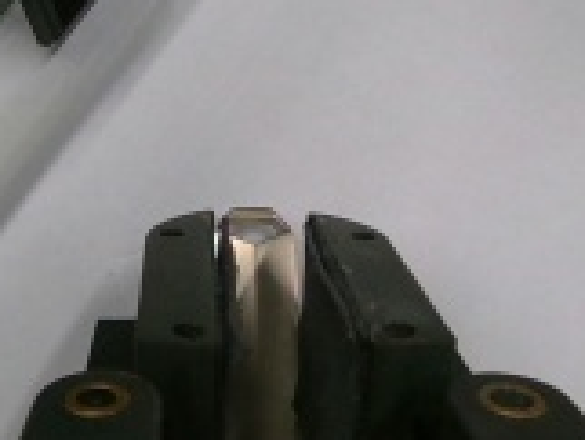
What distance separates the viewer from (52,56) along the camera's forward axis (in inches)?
5.05

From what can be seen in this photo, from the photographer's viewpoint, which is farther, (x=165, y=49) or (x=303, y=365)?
(x=165, y=49)

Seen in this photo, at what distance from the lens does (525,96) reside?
0.14 m

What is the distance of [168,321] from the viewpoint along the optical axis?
7.8 centimetres

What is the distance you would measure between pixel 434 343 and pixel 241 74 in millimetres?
69

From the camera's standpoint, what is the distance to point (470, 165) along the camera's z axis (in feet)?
0.43

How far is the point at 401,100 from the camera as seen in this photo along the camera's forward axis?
0.13 m

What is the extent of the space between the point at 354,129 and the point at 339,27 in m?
0.02

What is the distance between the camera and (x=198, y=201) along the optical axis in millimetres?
121

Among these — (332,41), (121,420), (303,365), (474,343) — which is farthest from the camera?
(332,41)

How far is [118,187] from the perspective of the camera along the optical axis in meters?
0.12

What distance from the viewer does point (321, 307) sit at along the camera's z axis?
8.9cm

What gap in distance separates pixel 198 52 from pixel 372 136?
32 mm

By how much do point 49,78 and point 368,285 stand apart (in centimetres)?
6.9

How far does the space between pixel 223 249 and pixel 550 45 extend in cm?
7.6

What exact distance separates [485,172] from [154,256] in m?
0.06

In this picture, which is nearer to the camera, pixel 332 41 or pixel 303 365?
pixel 303 365

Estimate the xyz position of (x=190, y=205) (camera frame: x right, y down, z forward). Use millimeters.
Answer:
(-16, -2, 120)

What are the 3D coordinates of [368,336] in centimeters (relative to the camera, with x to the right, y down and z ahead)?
(0.7, 1.1, 7.7)

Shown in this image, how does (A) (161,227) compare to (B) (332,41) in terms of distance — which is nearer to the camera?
(A) (161,227)

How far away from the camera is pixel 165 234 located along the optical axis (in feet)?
0.31

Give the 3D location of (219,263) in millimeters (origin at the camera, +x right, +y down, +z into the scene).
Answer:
(-9, 6, 98)

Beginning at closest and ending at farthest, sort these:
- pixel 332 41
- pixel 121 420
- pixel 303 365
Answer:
pixel 121 420 < pixel 303 365 < pixel 332 41
